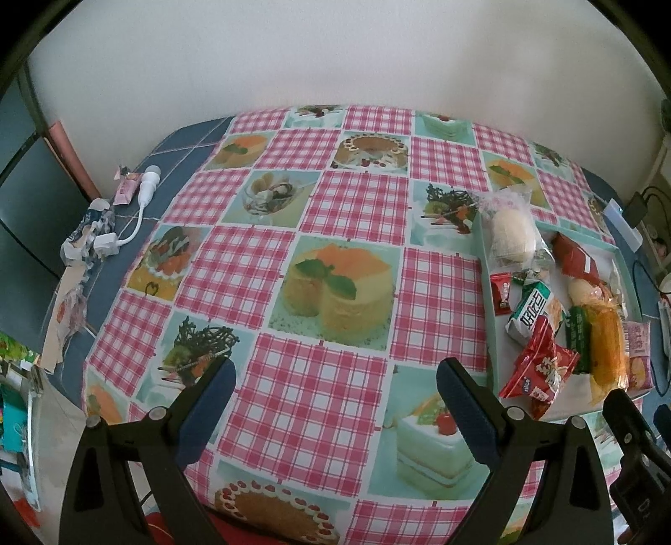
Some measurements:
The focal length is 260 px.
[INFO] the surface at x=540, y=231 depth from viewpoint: 245 millimeters.
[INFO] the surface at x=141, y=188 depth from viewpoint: 365 millimeters.
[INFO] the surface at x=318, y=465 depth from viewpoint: 169 millimeters.
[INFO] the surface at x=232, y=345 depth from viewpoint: 234 millimeters.
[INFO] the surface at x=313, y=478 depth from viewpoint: 162 millimeters.
